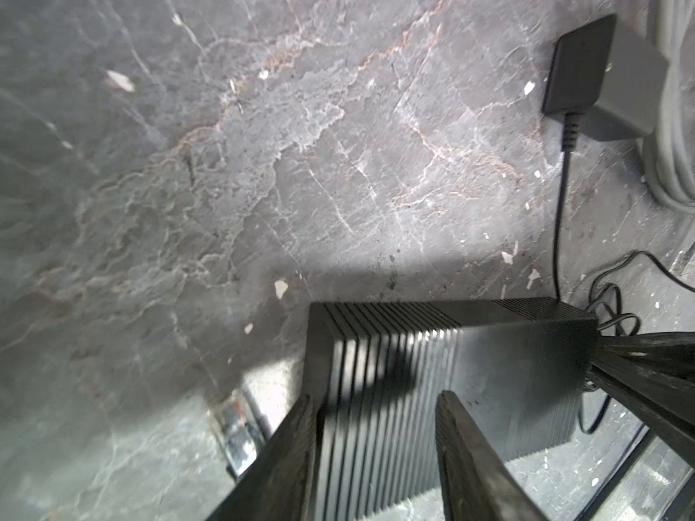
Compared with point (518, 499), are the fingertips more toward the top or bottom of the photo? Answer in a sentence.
The fingertips are nearer the top of the photo than point (518, 499).
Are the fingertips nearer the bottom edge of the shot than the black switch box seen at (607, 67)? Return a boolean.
True.
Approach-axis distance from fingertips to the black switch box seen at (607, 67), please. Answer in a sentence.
Looking down the gripper's axis, the fingertips are behind the black switch box seen at (607, 67) by 7.6 centimeters.
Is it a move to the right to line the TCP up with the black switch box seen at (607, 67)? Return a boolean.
true
